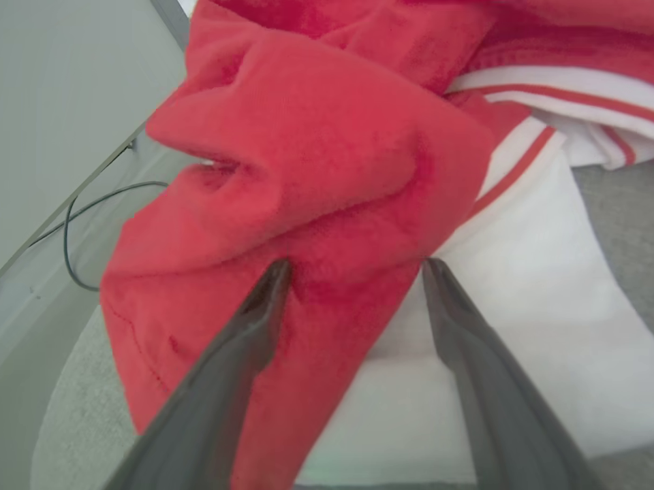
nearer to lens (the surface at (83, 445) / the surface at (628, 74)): The surface at (628, 74)
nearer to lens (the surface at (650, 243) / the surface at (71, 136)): The surface at (650, 243)
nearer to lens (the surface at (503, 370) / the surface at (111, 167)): The surface at (503, 370)
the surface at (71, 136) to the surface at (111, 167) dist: 15.2 centimetres
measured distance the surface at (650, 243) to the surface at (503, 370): 8.3 centimetres
